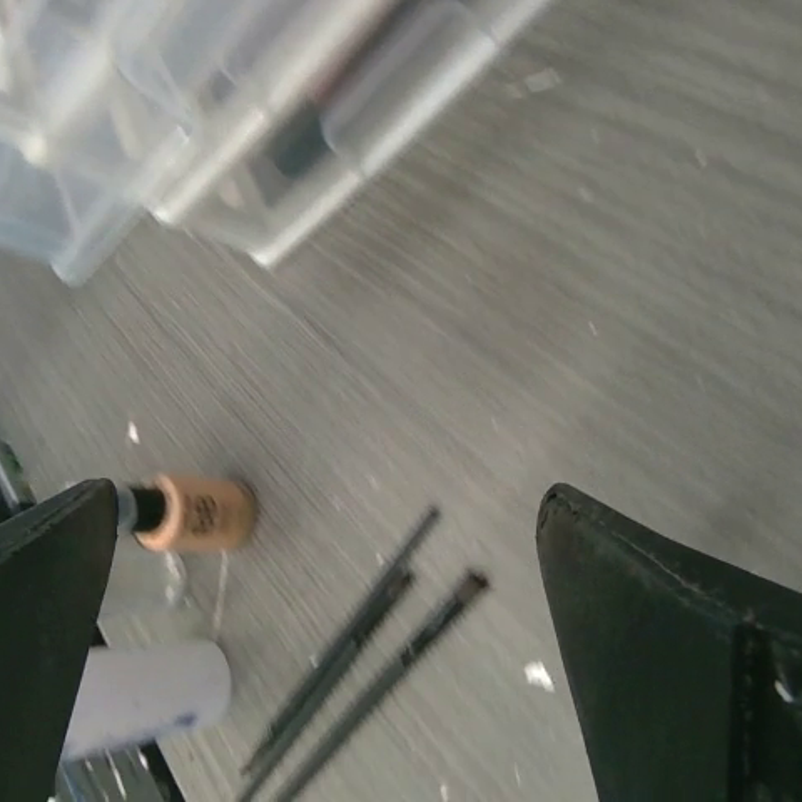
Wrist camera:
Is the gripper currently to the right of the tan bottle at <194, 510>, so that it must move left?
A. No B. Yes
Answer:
B
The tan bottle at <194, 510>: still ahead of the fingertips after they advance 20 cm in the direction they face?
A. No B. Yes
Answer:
A
